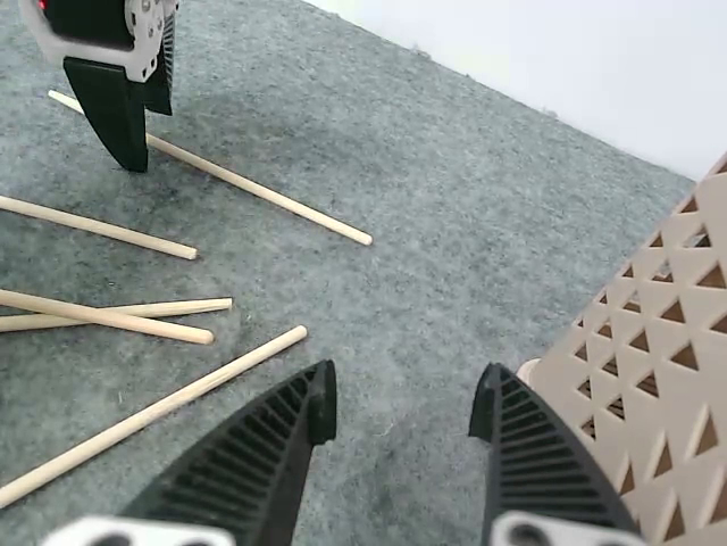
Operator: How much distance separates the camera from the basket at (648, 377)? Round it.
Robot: It's about 14 centimetres away.
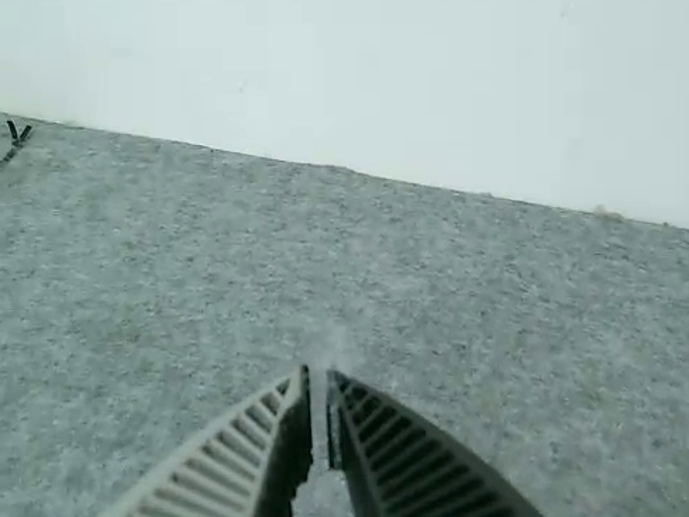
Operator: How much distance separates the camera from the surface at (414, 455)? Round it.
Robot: It's about 9 centimetres away.
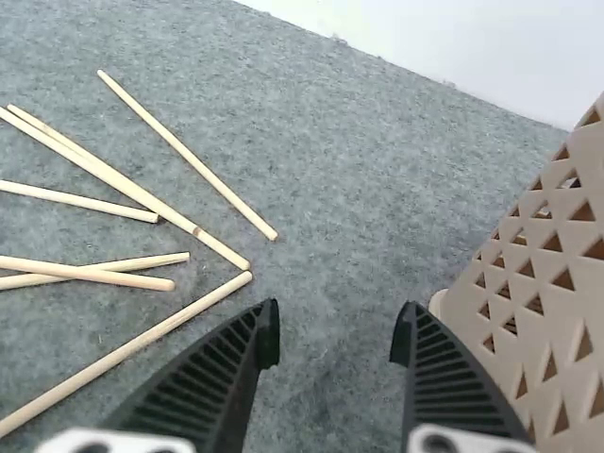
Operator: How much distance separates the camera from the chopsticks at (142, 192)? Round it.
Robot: It's about 25 centimetres away.
